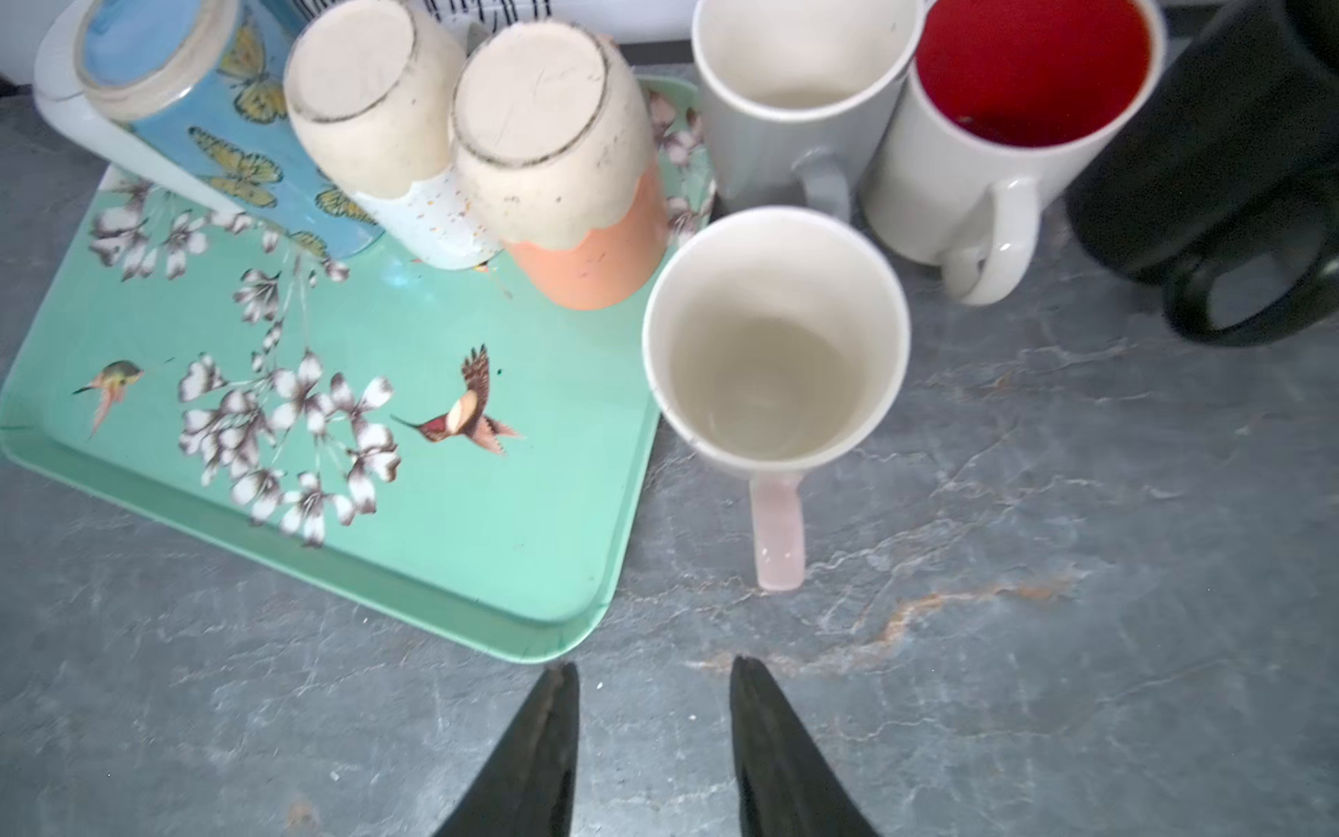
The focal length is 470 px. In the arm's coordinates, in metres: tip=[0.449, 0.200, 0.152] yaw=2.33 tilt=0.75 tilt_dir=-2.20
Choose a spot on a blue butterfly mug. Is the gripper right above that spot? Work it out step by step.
Blue butterfly mug: at (178, 65)
Going straight down, the gripper lands at: (705, 609)
Error right in the image ≈ -0.208 m
Error up in the image ≈ 0.209 m
Image right, in the arm's axes = (cos(yaw), sin(yaw)) = (cos(2.33), sin(2.33)) = (-0.688, 0.725)
Image up, in the arm's axes = (-sin(yaw), cos(yaw)) = (-0.725, -0.688)
Move = error right × image right + error up × image up = -0.208 × (-0.688, 0.725) + 0.209 × (-0.725, -0.688) = (-0.008, -0.295) m
New position = tip + move = (0.449, 0.200) + (-0.008, -0.295) = (0.441, -0.095) m
Length of the move = √((-0.008)² + (-0.295)²) = 0.295 m
Lined up (within 0.02 m)? 0.295 ≥ 0.02, so no
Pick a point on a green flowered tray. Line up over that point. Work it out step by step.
Green flowered tray: at (248, 361)
Going straight down, the gripper lands at: (705, 609)
Error right in the image ≈ -0.291 m
Error up in the image ≈ 0.135 m
Image right, in the arm's axes = (cos(yaw), sin(yaw)) = (cos(2.33), sin(2.33)) = (-0.688, 0.725)
Image up, in the arm's axes = (-sin(yaw), cos(yaw)) = (-0.725, -0.688)
Move = error right × image right + error up × image up = -0.291 × (-0.688, 0.725) + 0.135 × (-0.725, -0.688) = (0.102, -0.304) m
New position = tip + move = (0.449, 0.200) + (0.102, -0.304) = (0.551, -0.104) m
Length of the move = √(0.102² + (-0.304)²) = 0.321 m
Lined up before the move (within 0.02 m)? 0.321 ≥ 0.02, so no
